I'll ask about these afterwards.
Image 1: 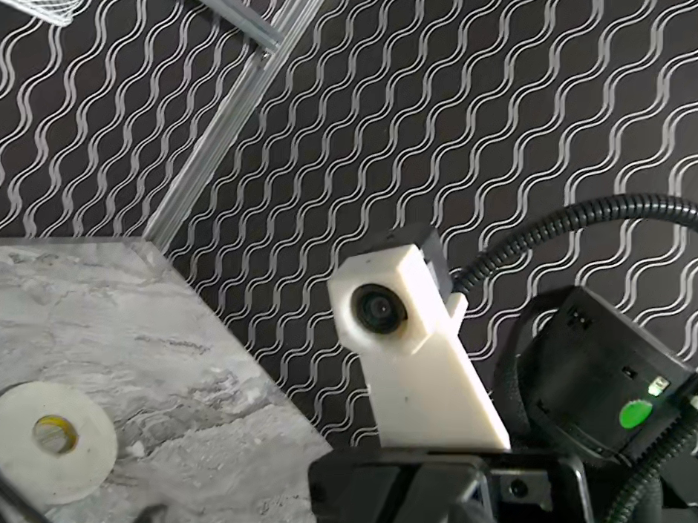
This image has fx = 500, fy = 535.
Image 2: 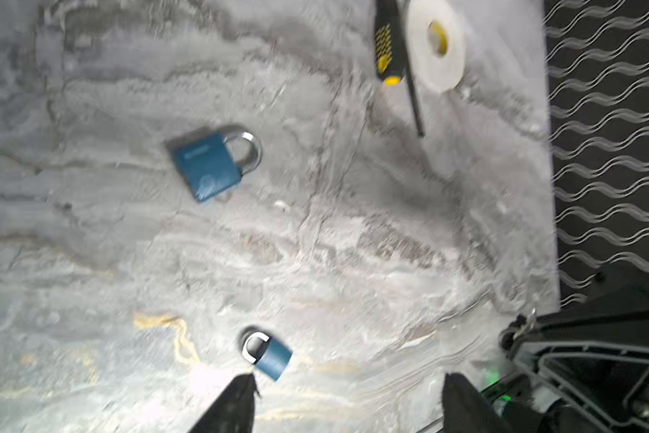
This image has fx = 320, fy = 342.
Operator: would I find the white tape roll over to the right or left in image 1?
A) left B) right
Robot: A
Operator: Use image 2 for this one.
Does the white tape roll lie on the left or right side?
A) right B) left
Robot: A
